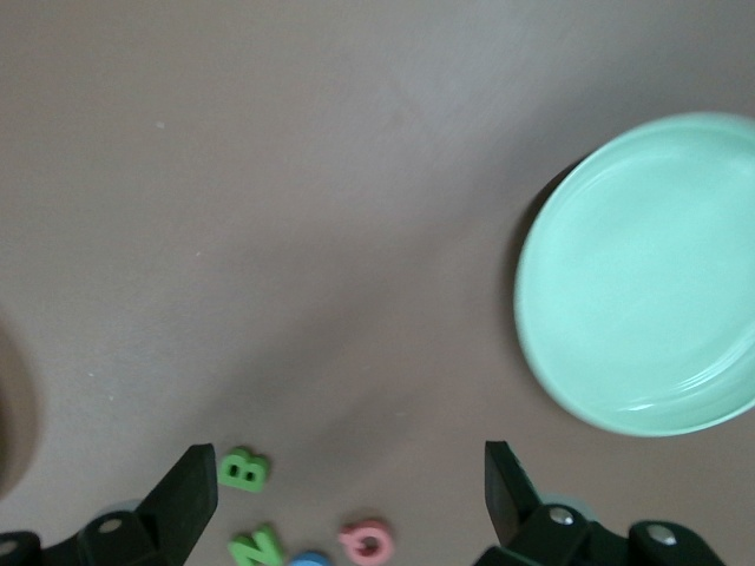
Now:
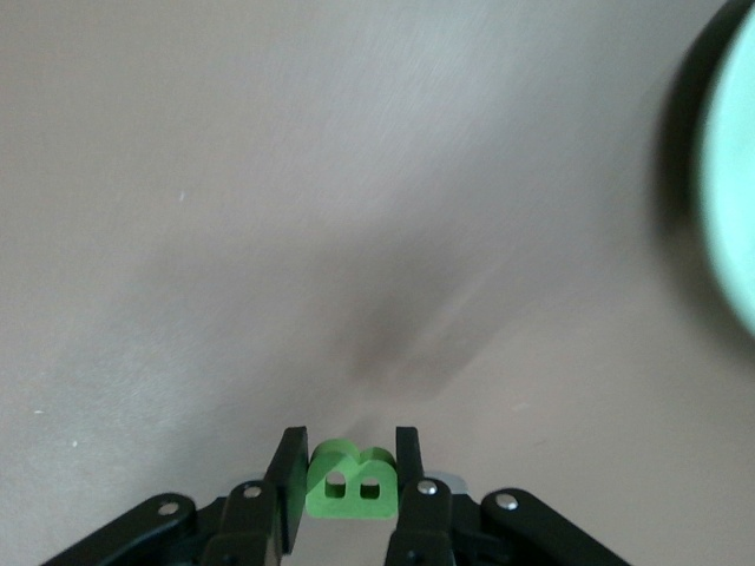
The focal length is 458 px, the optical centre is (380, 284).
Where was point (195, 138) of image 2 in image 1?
[210, 218]
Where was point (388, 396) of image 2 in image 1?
[315, 395]
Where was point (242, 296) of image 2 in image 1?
[228, 319]
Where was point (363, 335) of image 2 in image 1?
[303, 354]
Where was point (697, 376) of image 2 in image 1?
[525, 409]
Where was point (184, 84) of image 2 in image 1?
[207, 185]
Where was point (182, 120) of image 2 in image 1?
[203, 207]
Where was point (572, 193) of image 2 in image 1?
[449, 280]
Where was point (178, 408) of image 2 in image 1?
[179, 385]
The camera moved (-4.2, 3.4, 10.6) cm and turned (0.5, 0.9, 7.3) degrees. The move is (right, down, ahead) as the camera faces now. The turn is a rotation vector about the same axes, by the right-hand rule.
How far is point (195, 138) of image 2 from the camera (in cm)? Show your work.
Match in image 1: (210, 218)
Lens distortion: small
Without the rotation = (210, 218) rotated by (-0.5, -0.9, -7.3) degrees = (195, 244)
Parallax in y = 244 - 138 = 106 px
Pixels from centre = 244 - 284 = -40 px
Depth = (focal length * move down - pixels from centre * move ahead) / parallax = (458 * 3.4 - (-40) * 10.6) / 106 = (1557.2 - (-424)) / 106 = 1981.2 / 106 = 18.7 cm
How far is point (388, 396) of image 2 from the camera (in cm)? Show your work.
Match in image 1: (315, 395)
Lens distortion: small
Without the rotation = (315, 395) rotated by (-0.5, -0.9, -7.3) degrees = (322, 407)
Parallax in x = 322 - 388 = -66 px
Pixels from centre = 322 - 380 = -58 px
Depth = (focal length * move right - pixels from centre * move ahead) / parallax = (458 * (-4.2) - (-58) * 10.6) / (-66) = (-1923.6 - (-614.8)) / (-66) = -1308.8 / (-66) = 19.8 cm
